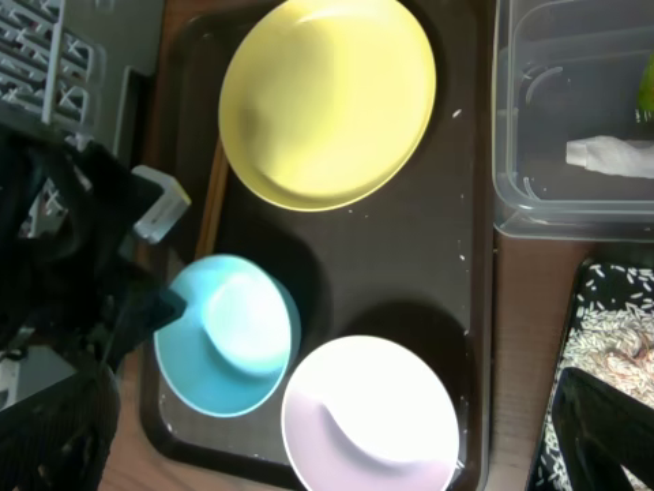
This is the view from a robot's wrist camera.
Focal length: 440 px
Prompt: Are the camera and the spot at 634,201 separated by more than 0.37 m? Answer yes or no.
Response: no

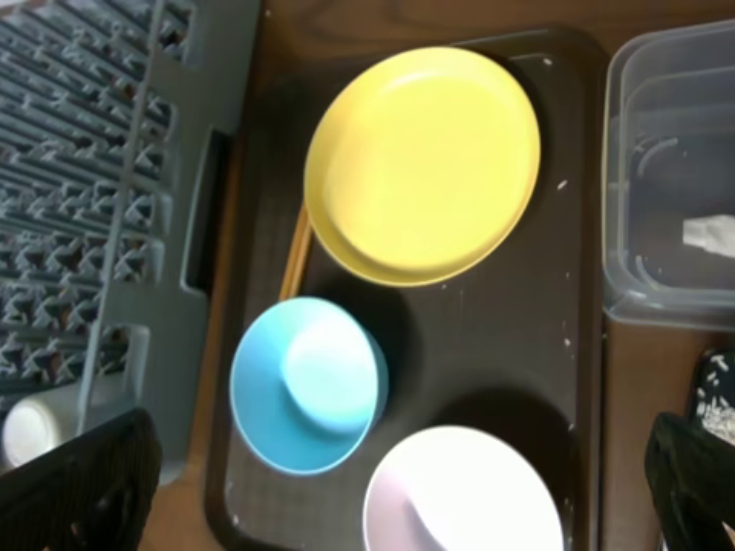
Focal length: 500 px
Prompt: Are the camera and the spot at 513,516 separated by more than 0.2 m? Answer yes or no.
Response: yes

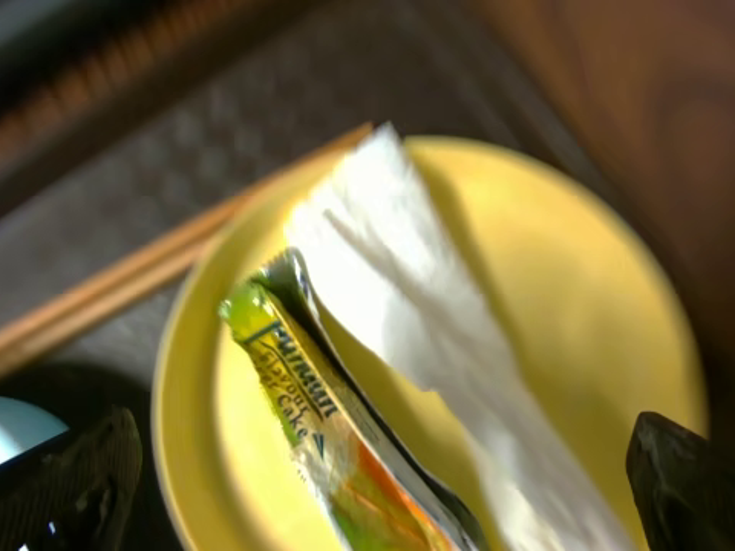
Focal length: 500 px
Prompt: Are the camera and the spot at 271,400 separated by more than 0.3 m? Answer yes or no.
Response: no

